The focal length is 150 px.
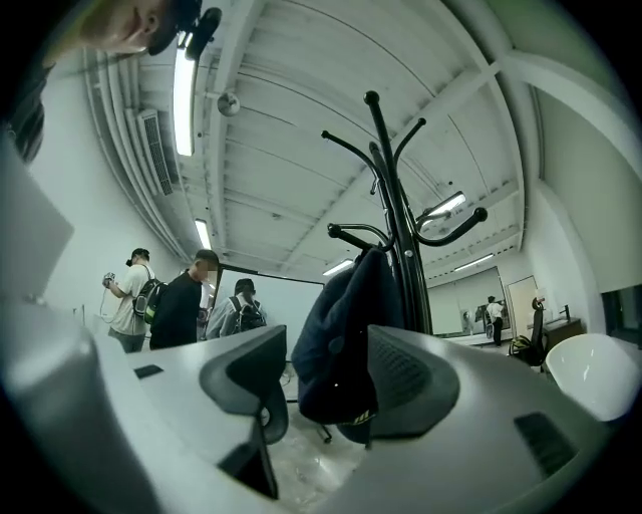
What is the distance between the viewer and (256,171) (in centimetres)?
173.9

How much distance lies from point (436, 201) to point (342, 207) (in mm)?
1542

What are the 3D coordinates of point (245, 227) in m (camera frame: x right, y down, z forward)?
(-1.594, -0.523, 2.890)

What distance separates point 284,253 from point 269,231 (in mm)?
1030

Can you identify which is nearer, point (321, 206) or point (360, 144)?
point (360, 144)

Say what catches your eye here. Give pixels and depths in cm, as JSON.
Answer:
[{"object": "pole", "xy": [407, 262], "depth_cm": 22.6}]

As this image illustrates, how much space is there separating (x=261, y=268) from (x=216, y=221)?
2.12 meters

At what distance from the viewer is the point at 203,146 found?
4.205 ft

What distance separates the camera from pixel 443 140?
1.18 metres

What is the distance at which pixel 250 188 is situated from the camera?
200.0 cm

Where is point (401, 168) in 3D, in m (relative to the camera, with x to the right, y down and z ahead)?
(0.980, -1.048, 1.601)

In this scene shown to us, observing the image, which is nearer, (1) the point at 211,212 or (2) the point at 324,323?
(2) the point at 324,323

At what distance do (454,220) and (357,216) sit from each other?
1.81m

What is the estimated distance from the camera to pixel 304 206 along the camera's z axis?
2360 millimetres

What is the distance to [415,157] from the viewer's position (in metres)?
1.44

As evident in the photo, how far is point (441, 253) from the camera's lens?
3327 mm

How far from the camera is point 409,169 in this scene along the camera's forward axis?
1593 millimetres

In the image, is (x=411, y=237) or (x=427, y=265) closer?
(x=411, y=237)
